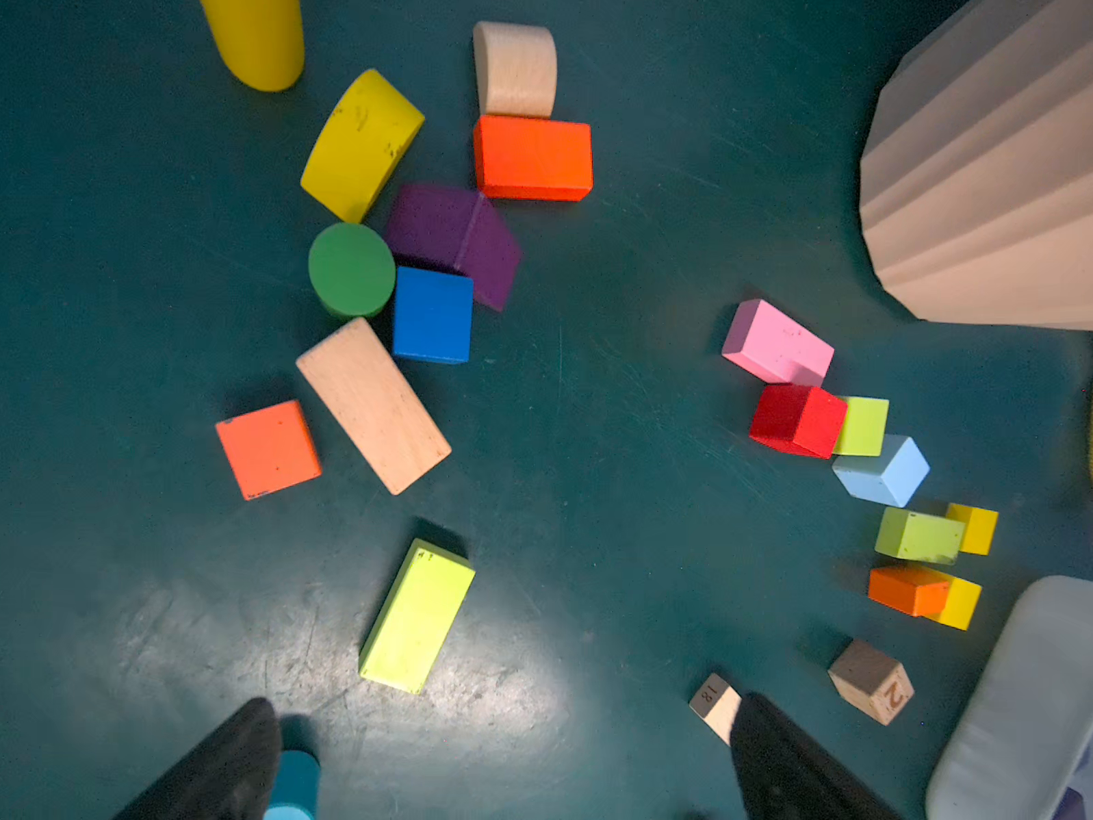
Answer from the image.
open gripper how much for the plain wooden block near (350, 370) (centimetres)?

2.8

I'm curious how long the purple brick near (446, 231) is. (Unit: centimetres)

5.7

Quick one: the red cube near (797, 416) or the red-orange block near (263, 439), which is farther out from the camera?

red cube

